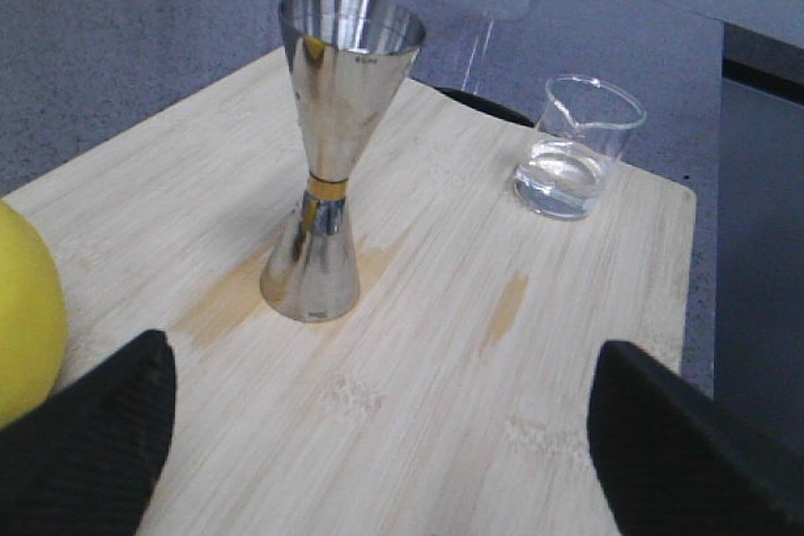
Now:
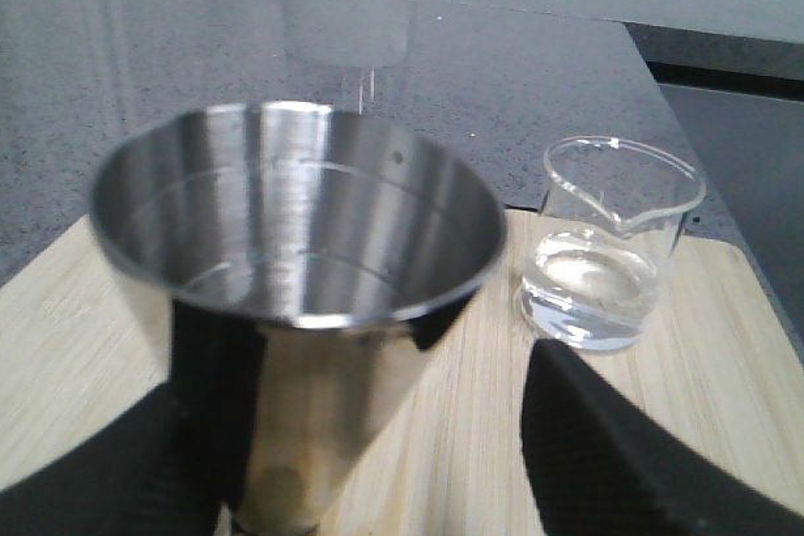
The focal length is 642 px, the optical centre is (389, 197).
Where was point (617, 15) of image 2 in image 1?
[722, 14]
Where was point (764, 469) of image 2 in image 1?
[623, 296]
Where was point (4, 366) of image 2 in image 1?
[202, 128]
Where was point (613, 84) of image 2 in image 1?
[681, 69]
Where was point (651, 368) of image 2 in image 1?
[583, 234]
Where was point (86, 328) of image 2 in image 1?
[247, 122]
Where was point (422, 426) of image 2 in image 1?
[426, 220]
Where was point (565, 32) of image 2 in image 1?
[663, 17]
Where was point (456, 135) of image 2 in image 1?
[526, 77]
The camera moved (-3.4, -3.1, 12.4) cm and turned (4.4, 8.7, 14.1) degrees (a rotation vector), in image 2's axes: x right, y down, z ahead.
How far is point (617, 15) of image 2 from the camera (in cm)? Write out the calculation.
In image 1: (722, 14)
Lens distortion: small
With the camera's turn undone = (722, 14) rotated by (-4.4, -8.7, -14.1) degrees = (558, 17)
Shift in x = 558 − 617 = -59 px
Pixels from centre = 558 − 389 = 169 px
Depth = (focal length × move right − pixels from centre × move ahead) / shift = (642 × (-3.4) − 169 × 12.4) / (-59) = (-2182.8 − 2095.6) / (-59) = -4278.4 / (-59) = 72.5 cm
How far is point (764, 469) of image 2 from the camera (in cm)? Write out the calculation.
In image 1: (623, 296)
Lens distortion: small
With the camera's turn undone = (623, 296) rotated by (-4.4, -8.7, -14.1) degrees = (543, 294)
Shift in x = 543 − 764 = -221 px
Pixels from centre = 543 − 389 = 154 px
Depth = (focal length × move right − pixels from centre × move ahead) / shift = (642 × (-3.4) − 154 × 12.4) / (-221) = (-2182.8 − 1909.6) / (-221) = -4092.4 / (-221) = 18.5 cm
